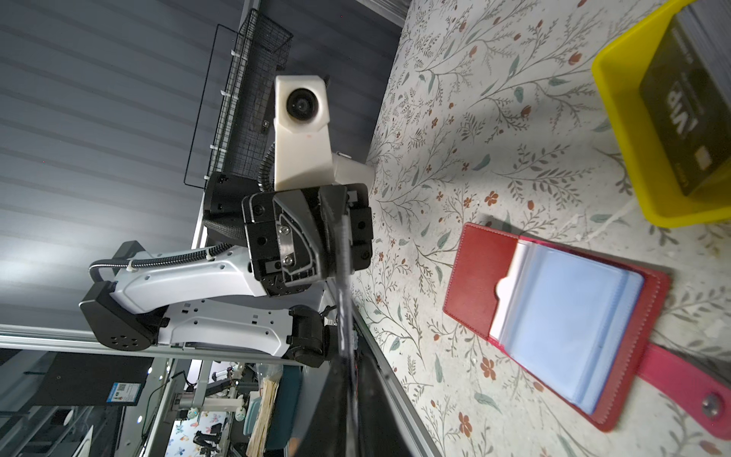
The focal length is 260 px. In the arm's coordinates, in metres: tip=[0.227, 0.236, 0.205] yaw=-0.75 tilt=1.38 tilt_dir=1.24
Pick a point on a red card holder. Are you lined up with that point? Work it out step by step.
Red card holder: pixel (553, 316)
Going straight down, the gripper lands at: (639, 400)
Offset right in the image ≈ -0.021 m
Offset up in the image ≈ 0.054 m
Image right, in the arm's axes = (cos(yaw), sin(yaw)) = (cos(-0.75), sin(-0.75)) = (0.732, -0.682)
Image up, in the arm's axes = (-sin(yaw), cos(yaw)) = (0.682, 0.732)
Move = offset right × image right + offset up × image up = -0.021 × (0.732, -0.682) + 0.054 × (0.682, 0.732) = (0.021, 0.054) m
Goal = tip + move = (0.227, 0.236) + (0.021, 0.054) = (0.248, 0.290) m
Length of the move = √(0.021² + 0.054²) = 0.058 m
Lined up (within 0.02 m)? 0.058 ≥ 0.02, so no
